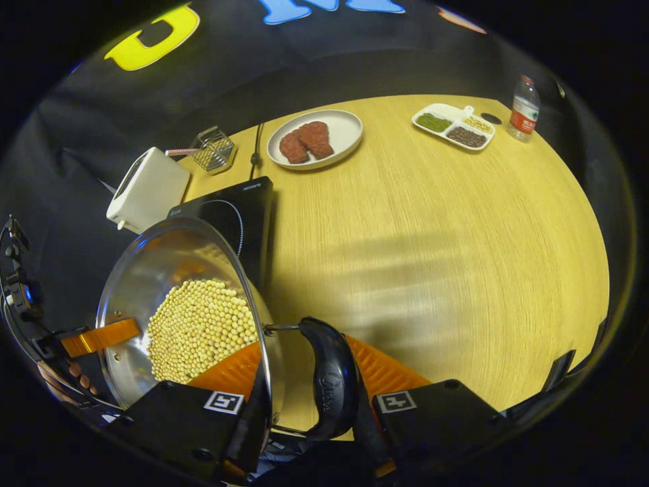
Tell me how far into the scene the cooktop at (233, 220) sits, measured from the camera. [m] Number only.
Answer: 0.302
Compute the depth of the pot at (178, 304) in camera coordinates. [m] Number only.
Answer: 0.195
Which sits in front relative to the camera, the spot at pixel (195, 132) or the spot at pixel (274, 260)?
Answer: spot at pixel (274, 260)
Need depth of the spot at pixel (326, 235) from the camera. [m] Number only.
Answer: 0.314
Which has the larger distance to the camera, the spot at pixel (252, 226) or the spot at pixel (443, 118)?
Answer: spot at pixel (443, 118)
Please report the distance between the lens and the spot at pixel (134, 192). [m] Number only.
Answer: 0.313
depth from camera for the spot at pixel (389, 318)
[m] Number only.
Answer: 0.237
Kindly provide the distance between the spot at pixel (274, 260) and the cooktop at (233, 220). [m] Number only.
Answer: 0.092
